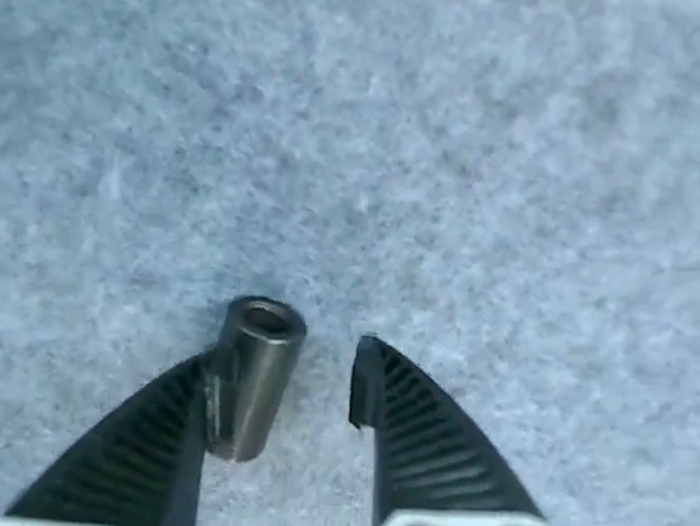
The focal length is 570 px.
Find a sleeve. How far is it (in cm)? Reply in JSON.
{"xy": [248, 377], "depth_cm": 11.5}
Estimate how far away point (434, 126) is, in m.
0.108
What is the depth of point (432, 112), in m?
0.107
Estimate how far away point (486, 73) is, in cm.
10.4
